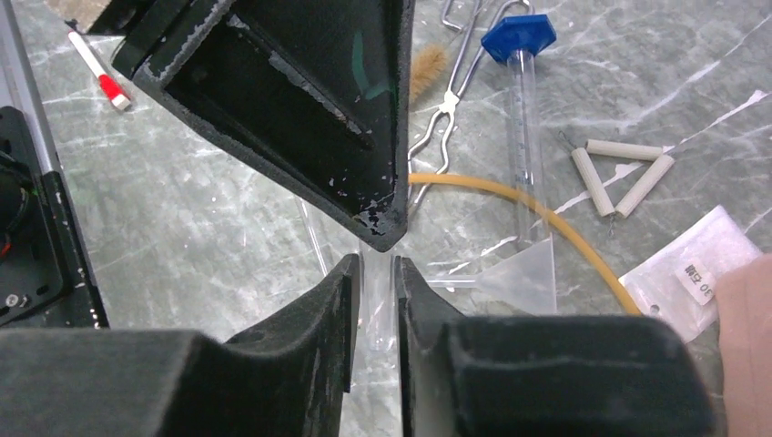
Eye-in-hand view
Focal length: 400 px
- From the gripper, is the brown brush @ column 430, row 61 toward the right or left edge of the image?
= right
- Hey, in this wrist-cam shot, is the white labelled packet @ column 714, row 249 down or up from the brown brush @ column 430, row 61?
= down
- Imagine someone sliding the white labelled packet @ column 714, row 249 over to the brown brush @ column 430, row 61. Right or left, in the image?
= left
